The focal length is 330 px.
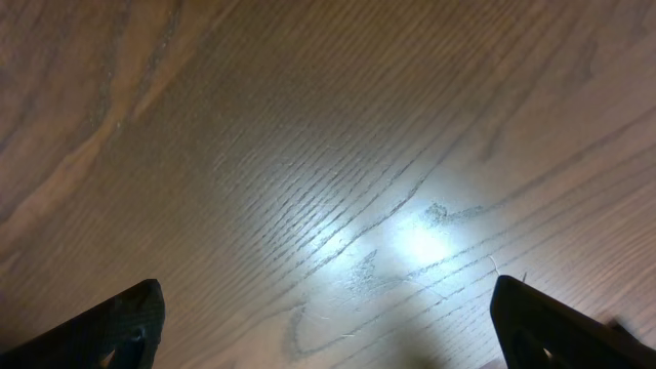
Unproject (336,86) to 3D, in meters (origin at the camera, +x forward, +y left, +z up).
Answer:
(0.206, -0.007, 0.060)

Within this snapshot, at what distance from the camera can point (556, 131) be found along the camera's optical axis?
22.0cm

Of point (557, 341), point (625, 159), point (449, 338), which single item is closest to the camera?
point (557, 341)

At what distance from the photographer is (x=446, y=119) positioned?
215 mm

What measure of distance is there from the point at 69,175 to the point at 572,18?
1.097 ft

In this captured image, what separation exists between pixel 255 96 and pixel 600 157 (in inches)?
9.32

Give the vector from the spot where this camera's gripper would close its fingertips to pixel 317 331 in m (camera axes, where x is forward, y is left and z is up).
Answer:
(0.184, 0.006, -0.090)

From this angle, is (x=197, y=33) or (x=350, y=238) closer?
(x=197, y=33)

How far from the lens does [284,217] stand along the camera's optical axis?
0.24 metres

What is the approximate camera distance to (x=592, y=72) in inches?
8.11

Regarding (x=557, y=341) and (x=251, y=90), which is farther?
(x=251, y=90)

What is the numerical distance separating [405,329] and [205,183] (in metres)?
0.20

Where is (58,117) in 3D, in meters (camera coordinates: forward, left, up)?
(0.209, 0.169, 0.042)

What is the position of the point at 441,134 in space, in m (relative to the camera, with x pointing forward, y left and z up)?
(0.219, -0.077, 0.032)

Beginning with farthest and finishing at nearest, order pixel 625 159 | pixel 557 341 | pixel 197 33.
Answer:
pixel 625 159, pixel 197 33, pixel 557 341

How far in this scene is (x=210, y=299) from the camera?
265mm

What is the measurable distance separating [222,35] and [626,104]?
259mm

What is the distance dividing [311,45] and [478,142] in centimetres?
12.6

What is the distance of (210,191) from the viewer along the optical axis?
0.23m

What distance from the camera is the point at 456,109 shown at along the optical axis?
21.3cm

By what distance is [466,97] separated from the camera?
21.0 cm

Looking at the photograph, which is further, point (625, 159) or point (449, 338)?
point (449, 338)

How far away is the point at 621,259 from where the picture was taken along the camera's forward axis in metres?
0.26

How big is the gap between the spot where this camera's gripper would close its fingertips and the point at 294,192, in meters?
0.14

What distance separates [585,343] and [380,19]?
181 millimetres

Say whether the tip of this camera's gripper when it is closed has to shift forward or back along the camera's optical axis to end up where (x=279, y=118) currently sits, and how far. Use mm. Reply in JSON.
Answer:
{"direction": "forward", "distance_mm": 117}

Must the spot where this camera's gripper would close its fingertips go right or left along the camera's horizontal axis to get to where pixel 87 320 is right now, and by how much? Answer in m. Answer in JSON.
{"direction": "left", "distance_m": 0.050}
